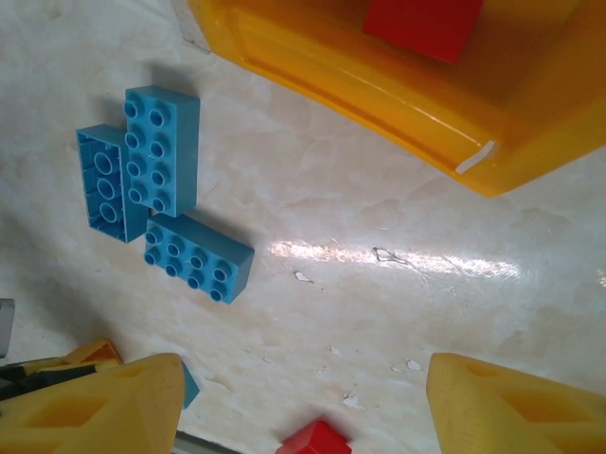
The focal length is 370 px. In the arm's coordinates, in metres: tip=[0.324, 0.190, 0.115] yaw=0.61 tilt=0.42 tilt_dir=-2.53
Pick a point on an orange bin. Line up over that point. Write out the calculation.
Orange bin: at (497, 118)
Going straight down, the gripper lands at: (392, 217)
Error right in the image ~ 0.034 m
Error up in the image ~ 0.054 m
Image right, in the arm's axes = (cos(yaw), sin(yaw)) = (cos(0.61), sin(0.61)) = (0.820, 0.573)
Image up, in the arm's axes = (-sin(yaw), cos(yaw)) = (-0.573, 0.820)
Move = error right * image right + error up * image up = 0.034 * (0.820, 0.573) + 0.054 * (-0.573, 0.820) = (-0.003, 0.064) m
Goal = tip + move = (0.324, 0.190) + (-0.003, 0.064) = (0.321, 0.254) m
Length of the move = sqrt((-0.003)**2 + 0.064**2) = 0.064 m
Lined up already (within 0.02 m)? 0.064 >= 0.02, so no
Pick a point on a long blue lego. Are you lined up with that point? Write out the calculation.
Long blue lego: at (196, 254)
Going straight down, the gripper lands at: (392, 217)
Error right in the image ~ -0.102 m
Error up in the image ~ -0.031 m
Image right, in the arm's axes = (cos(yaw), sin(yaw)) = (cos(0.61), sin(0.61)) = (0.820, 0.573)
Image up, in the arm's axes = (-sin(yaw), cos(yaw)) = (-0.573, 0.820)
Move = error right * image right + error up * image up = -0.102 * (0.820, 0.573) + (-0.031) * (-0.573, 0.820) = (-0.066, -0.084) m
Goal = tip + move = (0.324, 0.190) + (-0.066, -0.084) = (0.258, 0.106) m
Length of the move = sqrt((-0.066)**2 + (-0.084)**2) = 0.107 m
Lined up (within 0.02 m)? 0.107 >= 0.02, so no
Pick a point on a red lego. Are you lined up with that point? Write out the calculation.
Red lego: at (434, 28)
Going straight down, the gripper lands at: (392, 217)
Error right in the image ~ 0.013 m
Error up in the image ~ 0.079 m
Image right, in the arm's axes = (cos(yaw), sin(yaw)) = (cos(0.61), sin(0.61)) = (0.820, 0.573)
Image up, in the arm's axes = (-sin(yaw), cos(yaw)) = (-0.573, 0.820)
Move = error right * image right + error up * image up = 0.013 * (0.820, 0.573) + 0.079 * (-0.573, 0.820) = (-0.035, 0.072) m
Goal = tip + move = (0.324, 0.190) + (-0.035, 0.072) = (0.289, 0.262) m
Length of the move = sqrt((-0.035)**2 + 0.072**2) = 0.080 m
Lined up (within 0.02 m)? 0.080 >= 0.02, so no
